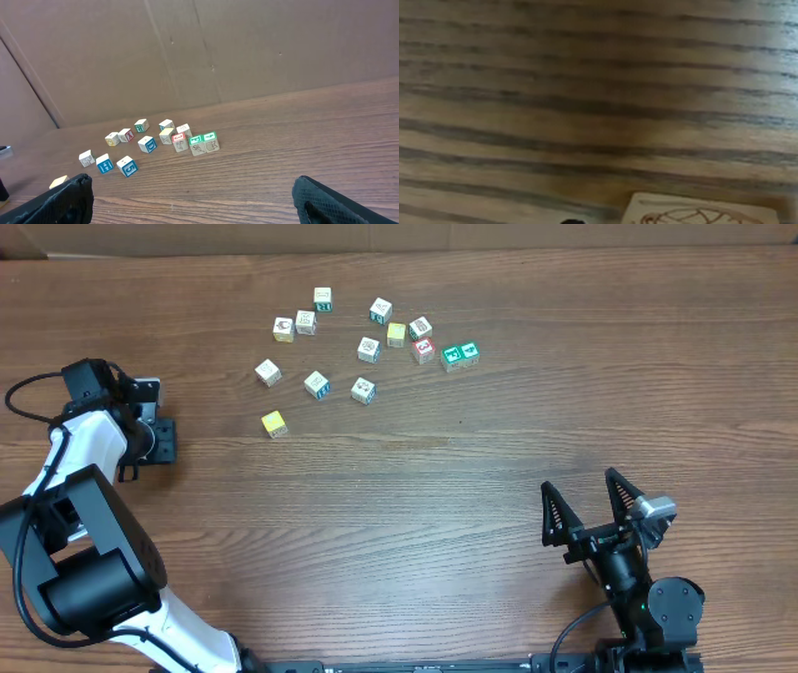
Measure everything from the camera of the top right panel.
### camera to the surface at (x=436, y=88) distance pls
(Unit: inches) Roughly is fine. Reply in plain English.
The range from the camera to the surface at (x=436, y=88) is 5 inches.

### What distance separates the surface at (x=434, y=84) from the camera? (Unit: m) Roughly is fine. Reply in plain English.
The z-distance from the camera to the surface at (x=434, y=84) is 0.12 metres.

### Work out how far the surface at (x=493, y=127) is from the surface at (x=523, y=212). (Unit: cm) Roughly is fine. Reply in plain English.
The 3D distance between the surface at (x=493, y=127) and the surface at (x=523, y=212) comes to 2 centimetres.

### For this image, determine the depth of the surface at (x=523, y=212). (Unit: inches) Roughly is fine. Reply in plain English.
In this image, the depth of the surface at (x=523, y=212) is roughly 5 inches.

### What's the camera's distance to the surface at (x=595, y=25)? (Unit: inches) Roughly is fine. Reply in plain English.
In camera coordinates, the surface at (x=595, y=25) has a depth of 4 inches.

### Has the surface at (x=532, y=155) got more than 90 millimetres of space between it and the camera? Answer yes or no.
Yes.

